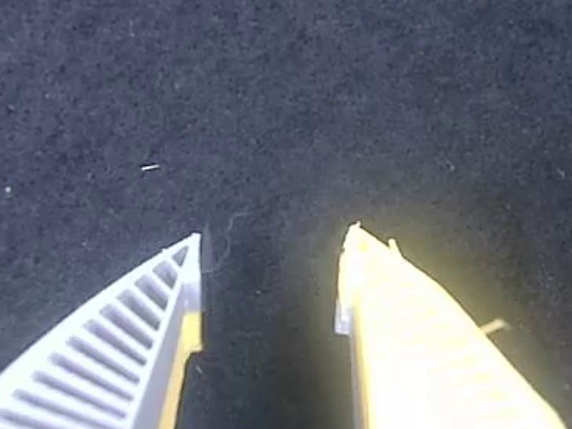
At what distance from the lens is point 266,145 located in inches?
5.53

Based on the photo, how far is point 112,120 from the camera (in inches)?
5.31

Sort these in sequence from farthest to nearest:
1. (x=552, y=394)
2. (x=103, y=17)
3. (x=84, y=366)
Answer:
1. (x=552, y=394)
2. (x=103, y=17)
3. (x=84, y=366)

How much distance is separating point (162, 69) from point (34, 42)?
2.4 centimetres

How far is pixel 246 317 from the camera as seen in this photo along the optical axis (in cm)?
14.3

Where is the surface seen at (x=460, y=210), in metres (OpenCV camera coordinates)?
(0.037, -0.001, 0.149)

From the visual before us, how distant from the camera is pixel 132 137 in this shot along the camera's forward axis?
0.136m

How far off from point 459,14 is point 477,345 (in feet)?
0.248

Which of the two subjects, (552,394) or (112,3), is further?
(552,394)

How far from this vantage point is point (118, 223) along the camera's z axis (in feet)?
0.449

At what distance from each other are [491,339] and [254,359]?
5.1 cm

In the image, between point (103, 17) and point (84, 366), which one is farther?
point (103, 17)

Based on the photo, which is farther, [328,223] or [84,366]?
[328,223]

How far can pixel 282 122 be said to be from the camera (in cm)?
14.1

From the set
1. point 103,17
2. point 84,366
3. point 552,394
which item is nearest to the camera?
point 84,366

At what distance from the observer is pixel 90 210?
13.6cm

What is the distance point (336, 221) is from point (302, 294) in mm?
16

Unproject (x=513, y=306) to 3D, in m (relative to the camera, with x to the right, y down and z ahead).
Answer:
(0.048, 0.019, 0.153)

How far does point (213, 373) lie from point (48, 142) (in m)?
0.055

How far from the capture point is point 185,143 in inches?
5.42

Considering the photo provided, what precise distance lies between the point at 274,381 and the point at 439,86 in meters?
0.069

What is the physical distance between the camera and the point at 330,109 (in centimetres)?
14.2

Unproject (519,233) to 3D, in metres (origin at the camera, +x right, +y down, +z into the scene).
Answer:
(0.050, 0.004, 0.151)
